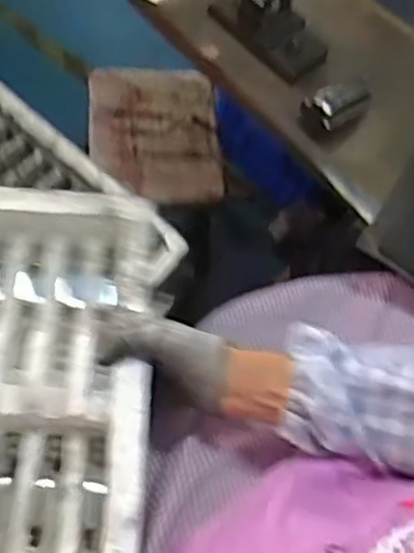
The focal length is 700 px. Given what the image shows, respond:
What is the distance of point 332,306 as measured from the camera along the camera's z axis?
2.451 feet

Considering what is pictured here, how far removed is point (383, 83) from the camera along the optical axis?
0.77 metres

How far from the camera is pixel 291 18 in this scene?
0.74m

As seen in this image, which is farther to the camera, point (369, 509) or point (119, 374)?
point (119, 374)

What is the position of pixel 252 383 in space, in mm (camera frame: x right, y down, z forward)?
(34, 80, 549)

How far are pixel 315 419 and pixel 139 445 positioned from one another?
133mm

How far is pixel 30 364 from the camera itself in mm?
582

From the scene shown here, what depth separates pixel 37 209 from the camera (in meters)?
0.64

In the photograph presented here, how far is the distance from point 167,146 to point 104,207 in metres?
0.56

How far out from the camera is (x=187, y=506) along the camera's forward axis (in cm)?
58.2

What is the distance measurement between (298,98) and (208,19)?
147 mm

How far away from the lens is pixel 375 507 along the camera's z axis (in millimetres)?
506

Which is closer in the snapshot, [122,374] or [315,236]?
[122,374]

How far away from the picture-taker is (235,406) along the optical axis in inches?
21.91

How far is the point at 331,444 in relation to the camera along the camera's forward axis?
530 mm

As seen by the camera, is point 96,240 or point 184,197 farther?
point 184,197

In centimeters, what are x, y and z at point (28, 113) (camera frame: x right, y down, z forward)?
(-21.7, -19.8, 82.8)

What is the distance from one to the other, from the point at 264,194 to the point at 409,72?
958 millimetres

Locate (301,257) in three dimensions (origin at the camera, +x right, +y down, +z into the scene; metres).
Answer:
(0.144, -0.031, 1.076)

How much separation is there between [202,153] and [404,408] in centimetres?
75.1

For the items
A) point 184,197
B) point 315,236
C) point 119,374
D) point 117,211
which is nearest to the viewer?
point 119,374

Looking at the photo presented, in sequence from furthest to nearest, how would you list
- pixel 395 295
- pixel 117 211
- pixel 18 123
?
pixel 18 123, pixel 395 295, pixel 117 211

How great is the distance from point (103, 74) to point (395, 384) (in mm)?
915
